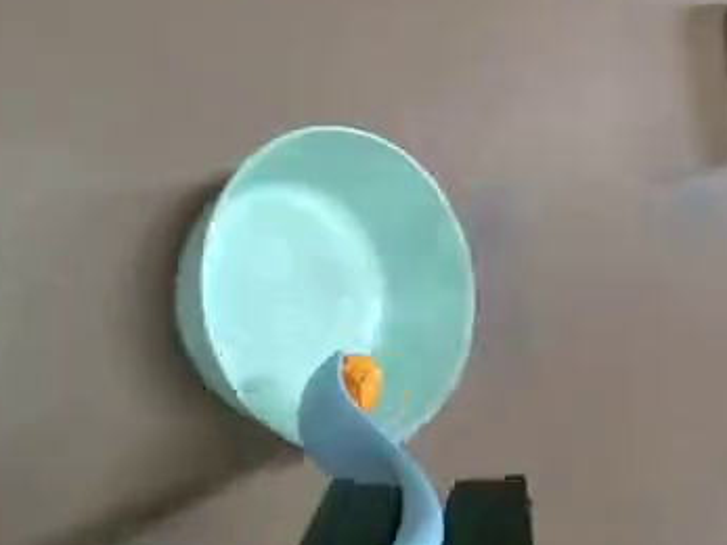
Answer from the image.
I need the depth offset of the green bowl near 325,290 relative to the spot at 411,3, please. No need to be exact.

-0.05 m

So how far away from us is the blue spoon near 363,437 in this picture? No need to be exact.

0.16 m

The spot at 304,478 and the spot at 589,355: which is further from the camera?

the spot at 589,355

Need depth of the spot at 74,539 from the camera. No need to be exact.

0.28 m

